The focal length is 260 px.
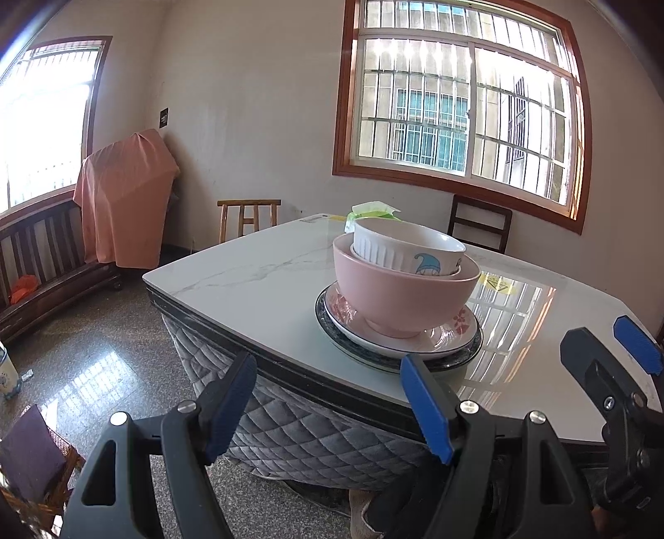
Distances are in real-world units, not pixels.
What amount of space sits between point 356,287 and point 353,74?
5.218 feet

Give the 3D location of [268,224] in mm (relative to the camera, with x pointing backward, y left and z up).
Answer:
(-1623, 390, 413)

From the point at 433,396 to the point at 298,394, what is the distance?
21.6 cm

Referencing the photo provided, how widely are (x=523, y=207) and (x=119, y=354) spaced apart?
7.694ft

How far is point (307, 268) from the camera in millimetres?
453

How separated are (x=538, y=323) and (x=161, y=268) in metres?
0.696

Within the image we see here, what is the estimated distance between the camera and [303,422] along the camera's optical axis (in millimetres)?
368

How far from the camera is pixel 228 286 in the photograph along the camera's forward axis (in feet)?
1.227

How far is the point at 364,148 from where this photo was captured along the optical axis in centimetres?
145.8

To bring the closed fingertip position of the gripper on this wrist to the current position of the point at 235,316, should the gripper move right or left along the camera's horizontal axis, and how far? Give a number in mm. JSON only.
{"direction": "left", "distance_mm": 115}

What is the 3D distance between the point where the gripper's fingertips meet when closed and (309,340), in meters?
0.146

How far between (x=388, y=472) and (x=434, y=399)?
0.422 meters

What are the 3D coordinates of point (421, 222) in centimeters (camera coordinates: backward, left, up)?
(-129.2, -51.2, 34.9)

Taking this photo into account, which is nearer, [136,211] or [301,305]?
[301,305]

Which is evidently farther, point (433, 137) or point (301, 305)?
point (433, 137)

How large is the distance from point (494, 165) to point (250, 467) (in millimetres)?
1841

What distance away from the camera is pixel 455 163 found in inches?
49.42

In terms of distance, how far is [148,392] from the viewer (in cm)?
87.9

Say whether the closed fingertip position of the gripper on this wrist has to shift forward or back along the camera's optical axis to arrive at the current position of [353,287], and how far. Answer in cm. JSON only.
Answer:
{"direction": "forward", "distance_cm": 8.5}

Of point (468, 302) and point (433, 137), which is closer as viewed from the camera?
point (468, 302)

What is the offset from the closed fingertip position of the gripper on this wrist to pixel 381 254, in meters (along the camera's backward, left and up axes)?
(-0.075, -0.044, 0.061)

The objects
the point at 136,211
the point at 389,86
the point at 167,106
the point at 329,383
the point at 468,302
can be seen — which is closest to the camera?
the point at 329,383

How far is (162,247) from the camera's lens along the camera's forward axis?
2.300 meters

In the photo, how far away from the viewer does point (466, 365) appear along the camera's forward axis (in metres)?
0.239

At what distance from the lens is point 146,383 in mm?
923

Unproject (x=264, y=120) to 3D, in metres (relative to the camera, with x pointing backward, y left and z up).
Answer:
(-1.413, 0.427, 1.123)

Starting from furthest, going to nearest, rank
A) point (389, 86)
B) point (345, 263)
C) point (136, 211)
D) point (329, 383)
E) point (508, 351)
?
point (136, 211), point (389, 86), point (508, 351), point (329, 383), point (345, 263)
